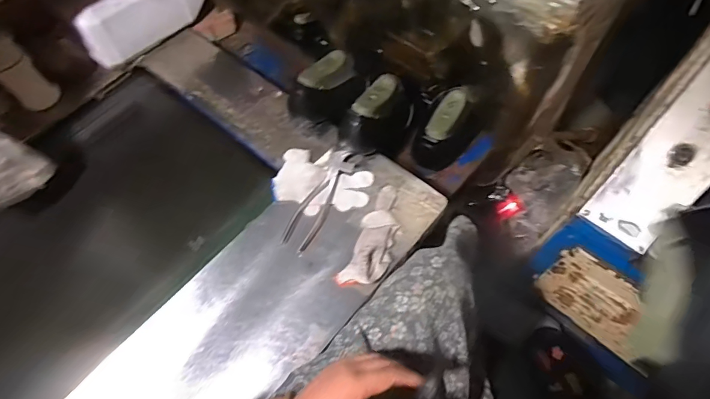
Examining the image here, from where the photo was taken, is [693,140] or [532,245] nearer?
[693,140]

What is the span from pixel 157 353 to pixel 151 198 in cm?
35.1

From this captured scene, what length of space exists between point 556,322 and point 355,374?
946mm

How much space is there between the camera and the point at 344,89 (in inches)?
34.84

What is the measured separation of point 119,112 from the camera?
0.82 metres

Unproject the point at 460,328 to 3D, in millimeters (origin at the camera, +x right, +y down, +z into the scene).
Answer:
(143, 175, 560)

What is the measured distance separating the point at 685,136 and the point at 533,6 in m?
0.44

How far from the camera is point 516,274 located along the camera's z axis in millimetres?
1047

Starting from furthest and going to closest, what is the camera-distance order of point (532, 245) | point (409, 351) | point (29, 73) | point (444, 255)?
point (532, 245), point (29, 73), point (444, 255), point (409, 351)

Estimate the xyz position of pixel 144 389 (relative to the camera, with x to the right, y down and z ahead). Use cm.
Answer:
(-28.5, 25.7, 56.0)

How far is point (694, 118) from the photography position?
69.2cm

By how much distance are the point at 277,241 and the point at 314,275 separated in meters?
0.08

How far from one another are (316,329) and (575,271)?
2.051ft

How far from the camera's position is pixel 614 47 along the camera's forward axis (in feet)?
3.98

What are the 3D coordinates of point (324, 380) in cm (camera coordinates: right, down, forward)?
(-3.1, 18.8, 42.9)

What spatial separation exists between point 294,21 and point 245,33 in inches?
5.13

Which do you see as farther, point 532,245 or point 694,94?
point 532,245

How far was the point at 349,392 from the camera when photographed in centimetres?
40.5

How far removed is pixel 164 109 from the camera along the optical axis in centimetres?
82.9

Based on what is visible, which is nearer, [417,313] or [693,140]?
[417,313]

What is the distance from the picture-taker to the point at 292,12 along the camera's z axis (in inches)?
37.02

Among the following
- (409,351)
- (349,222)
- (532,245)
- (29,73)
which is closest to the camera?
(409,351)

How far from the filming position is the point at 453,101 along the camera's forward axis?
2.460 ft
